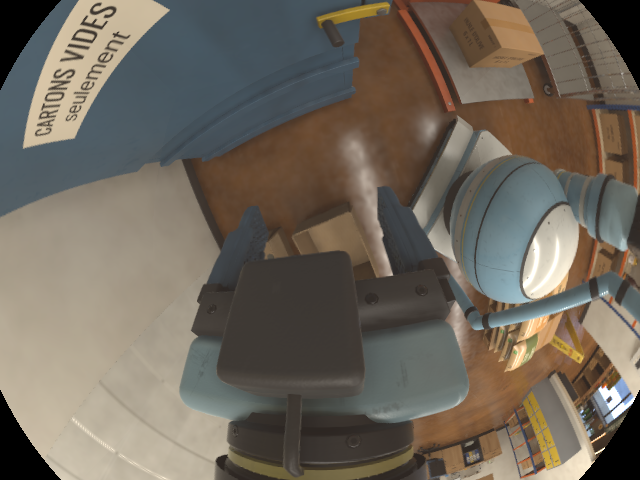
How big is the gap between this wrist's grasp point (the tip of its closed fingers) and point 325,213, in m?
0.84

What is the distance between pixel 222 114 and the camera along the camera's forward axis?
1.852 feet

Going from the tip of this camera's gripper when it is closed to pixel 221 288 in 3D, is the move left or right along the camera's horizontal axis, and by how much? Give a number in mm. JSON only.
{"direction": "left", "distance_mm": 48}

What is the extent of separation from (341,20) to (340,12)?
0.02 metres

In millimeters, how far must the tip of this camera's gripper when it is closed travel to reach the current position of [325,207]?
982

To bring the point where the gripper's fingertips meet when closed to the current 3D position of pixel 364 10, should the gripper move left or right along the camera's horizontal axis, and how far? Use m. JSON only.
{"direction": "right", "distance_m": 0.078}

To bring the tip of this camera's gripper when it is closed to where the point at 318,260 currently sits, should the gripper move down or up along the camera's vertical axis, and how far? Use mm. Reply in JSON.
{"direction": "down", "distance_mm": 27}

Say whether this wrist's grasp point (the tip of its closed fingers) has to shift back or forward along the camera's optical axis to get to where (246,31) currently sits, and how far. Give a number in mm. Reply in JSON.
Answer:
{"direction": "forward", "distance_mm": 55}

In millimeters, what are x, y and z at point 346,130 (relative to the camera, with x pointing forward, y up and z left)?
(964, 548, -133)

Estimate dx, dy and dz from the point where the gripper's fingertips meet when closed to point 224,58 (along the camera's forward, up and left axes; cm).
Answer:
(10.6, 31.3, 17.5)

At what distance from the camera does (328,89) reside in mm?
700

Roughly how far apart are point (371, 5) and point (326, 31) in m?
0.10

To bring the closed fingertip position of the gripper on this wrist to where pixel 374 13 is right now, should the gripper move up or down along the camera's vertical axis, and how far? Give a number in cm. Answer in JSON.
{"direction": "up", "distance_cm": 38.7}

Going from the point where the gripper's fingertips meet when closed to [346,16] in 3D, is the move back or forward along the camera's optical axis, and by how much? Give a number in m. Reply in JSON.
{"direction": "forward", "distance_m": 0.064}

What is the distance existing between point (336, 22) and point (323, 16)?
31mm

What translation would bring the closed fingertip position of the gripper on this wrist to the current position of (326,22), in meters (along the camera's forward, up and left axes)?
(0.069, 0.348, -0.012)

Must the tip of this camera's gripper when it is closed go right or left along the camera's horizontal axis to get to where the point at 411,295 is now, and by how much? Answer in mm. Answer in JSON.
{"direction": "right", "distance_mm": 31}

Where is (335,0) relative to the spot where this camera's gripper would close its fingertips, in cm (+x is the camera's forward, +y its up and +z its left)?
(2.7, 36.5, -2.6)

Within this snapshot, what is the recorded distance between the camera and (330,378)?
0.03 meters

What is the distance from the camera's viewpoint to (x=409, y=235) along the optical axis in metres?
0.10
